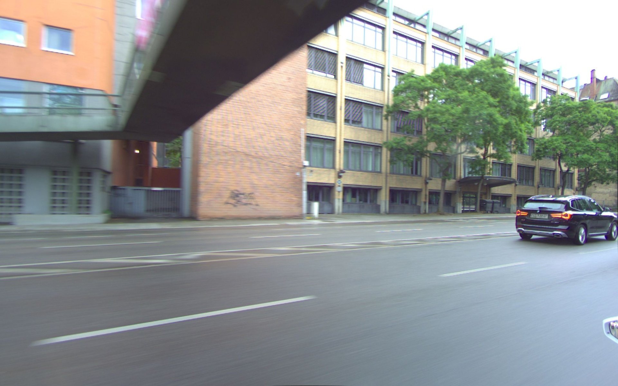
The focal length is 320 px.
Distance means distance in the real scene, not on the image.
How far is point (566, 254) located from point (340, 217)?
15689mm

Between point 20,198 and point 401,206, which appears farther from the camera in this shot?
point 401,206

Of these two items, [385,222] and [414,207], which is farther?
[414,207]

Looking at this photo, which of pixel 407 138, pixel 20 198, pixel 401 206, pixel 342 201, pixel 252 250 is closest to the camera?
pixel 252 250

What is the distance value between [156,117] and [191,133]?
9.24 meters

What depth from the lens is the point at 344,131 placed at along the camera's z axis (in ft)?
101

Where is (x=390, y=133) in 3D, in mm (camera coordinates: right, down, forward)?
(8469, -6336, 33721)

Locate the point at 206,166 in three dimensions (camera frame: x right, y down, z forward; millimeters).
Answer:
(-6576, -1727, 19950)

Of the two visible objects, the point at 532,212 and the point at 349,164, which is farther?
the point at 349,164

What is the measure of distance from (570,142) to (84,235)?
4846cm

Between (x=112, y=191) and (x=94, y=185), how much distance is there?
293cm

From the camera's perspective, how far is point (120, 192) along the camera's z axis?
21033 millimetres

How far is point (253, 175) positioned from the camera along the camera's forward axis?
21465mm

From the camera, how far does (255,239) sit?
406 inches

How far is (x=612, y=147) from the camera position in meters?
37.6

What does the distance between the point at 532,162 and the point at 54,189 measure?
2208 inches

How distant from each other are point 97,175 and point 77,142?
77.1 inches

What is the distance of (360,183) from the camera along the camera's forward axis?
31.9 metres

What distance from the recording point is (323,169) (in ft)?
97.3

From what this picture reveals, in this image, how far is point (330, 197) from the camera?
3083 centimetres

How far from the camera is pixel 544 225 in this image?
10219mm

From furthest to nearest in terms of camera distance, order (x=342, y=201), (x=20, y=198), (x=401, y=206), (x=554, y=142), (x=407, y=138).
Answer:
1. (x=554, y=142)
2. (x=401, y=206)
3. (x=342, y=201)
4. (x=407, y=138)
5. (x=20, y=198)

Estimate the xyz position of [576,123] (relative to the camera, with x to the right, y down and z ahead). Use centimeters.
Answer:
(3280, -855, 3919)
